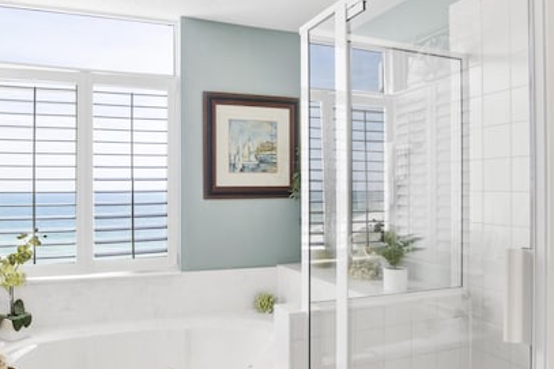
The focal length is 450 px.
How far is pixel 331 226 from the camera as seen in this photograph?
1.89 meters

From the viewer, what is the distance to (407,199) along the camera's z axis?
154 centimetres

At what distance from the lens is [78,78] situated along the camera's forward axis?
9.50 ft

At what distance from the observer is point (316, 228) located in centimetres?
200

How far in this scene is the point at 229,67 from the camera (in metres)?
3.18

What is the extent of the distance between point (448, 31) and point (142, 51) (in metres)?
2.34

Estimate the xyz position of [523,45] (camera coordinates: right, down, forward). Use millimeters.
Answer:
(585, -331, 1139)

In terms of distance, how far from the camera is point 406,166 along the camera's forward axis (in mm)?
1538

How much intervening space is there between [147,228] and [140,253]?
0.60ft

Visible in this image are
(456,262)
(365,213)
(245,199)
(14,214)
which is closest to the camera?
(456,262)

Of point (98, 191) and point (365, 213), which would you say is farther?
point (98, 191)

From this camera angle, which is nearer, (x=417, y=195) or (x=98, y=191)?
(x=417, y=195)

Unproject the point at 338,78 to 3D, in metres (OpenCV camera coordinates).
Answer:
(0.24, -0.42, 1.83)

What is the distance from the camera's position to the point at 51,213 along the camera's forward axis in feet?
9.17

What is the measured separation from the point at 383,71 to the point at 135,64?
6.74ft

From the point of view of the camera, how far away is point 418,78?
1473mm

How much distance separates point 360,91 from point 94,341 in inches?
81.1

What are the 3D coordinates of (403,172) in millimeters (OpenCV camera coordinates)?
(418, -40, 1549)

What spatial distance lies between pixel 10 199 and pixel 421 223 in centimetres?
244

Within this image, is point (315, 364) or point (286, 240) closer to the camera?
point (315, 364)

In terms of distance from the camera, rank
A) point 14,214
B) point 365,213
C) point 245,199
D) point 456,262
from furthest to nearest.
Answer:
1. point 245,199
2. point 14,214
3. point 365,213
4. point 456,262

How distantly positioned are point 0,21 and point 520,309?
3.16 m

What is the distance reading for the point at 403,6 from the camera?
1525 mm
